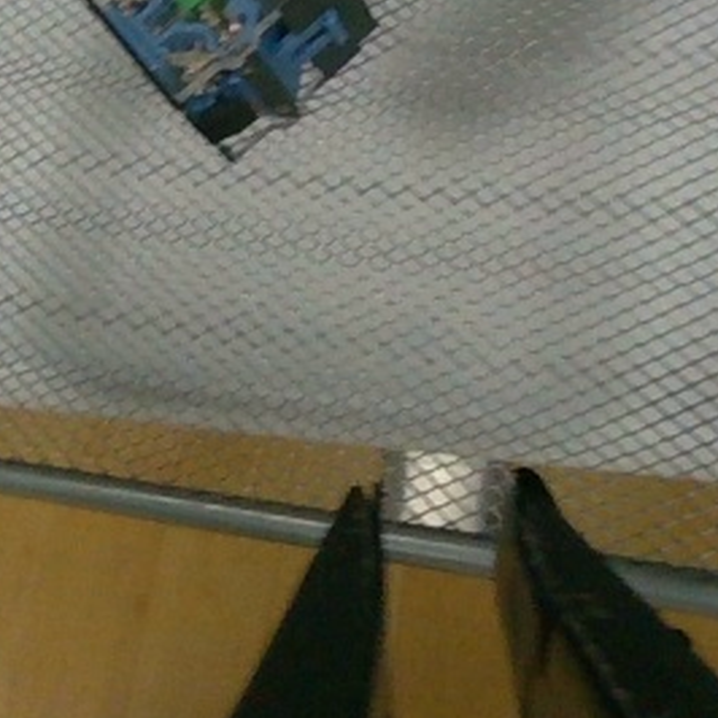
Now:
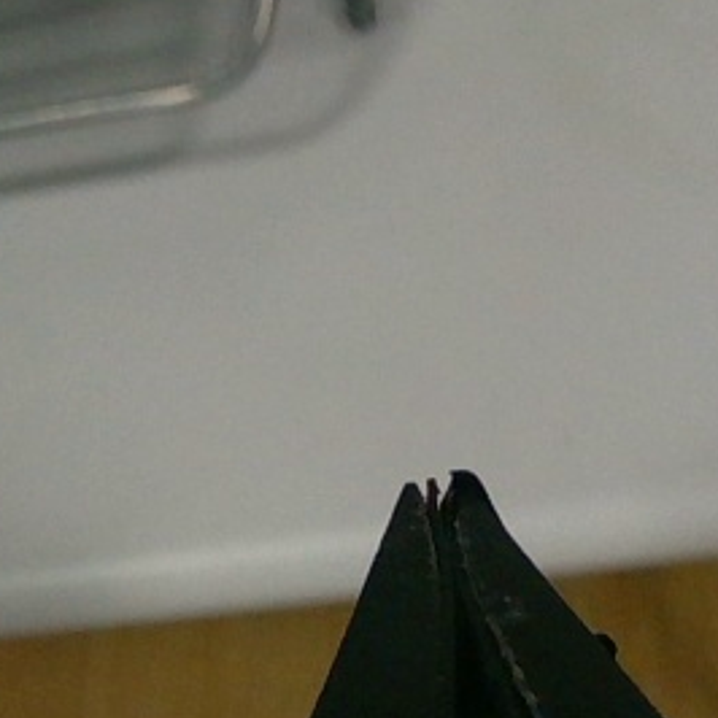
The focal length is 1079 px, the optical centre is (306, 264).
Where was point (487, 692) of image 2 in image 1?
on the gripper
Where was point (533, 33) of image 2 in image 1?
out of view
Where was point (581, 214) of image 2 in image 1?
out of view
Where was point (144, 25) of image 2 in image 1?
out of view
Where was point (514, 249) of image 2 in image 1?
out of view
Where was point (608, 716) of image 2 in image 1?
on the gripper
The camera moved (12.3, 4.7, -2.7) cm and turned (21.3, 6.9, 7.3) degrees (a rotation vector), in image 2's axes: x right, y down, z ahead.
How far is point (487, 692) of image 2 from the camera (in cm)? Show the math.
In image 1: it moves with the camera, so can't triangulate
Depth ≈ 7.8 cm
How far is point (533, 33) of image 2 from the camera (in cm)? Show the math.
In image 1: out of view, so can't triangulate
Depth ≈ 34.6 cm
